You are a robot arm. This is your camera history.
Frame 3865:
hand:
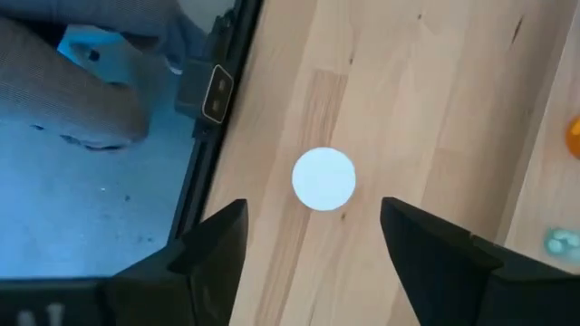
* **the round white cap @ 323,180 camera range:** 20.8 cm
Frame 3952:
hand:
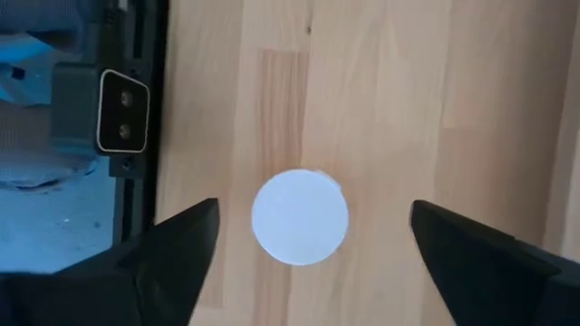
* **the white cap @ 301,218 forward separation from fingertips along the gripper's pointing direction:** 2.2 cm
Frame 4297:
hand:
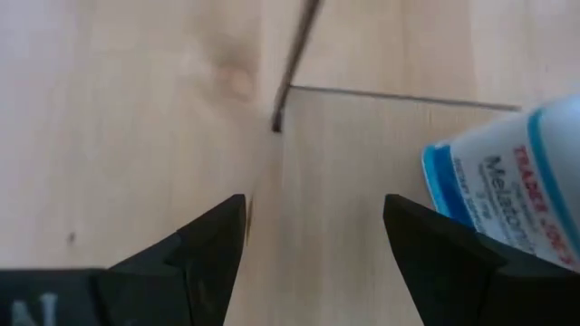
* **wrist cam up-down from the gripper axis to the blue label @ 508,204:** up: 1.7 cm
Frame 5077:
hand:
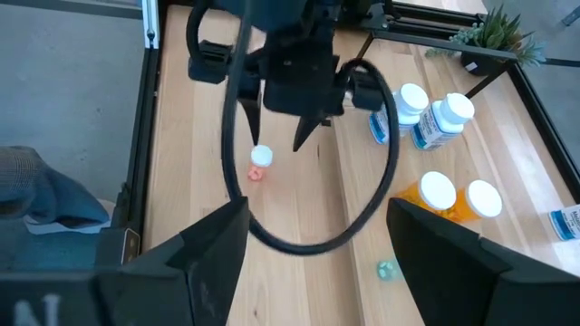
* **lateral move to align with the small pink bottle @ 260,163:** left: 4.5 cm
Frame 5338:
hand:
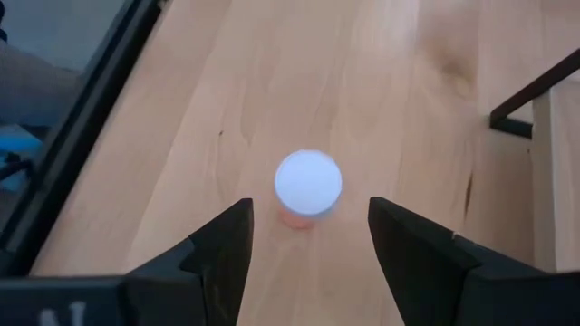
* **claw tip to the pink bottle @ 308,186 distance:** 1.1 cm
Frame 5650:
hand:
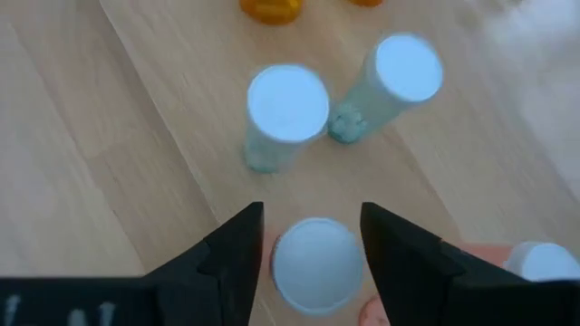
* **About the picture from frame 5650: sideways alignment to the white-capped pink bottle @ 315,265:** left: 0.3 cm
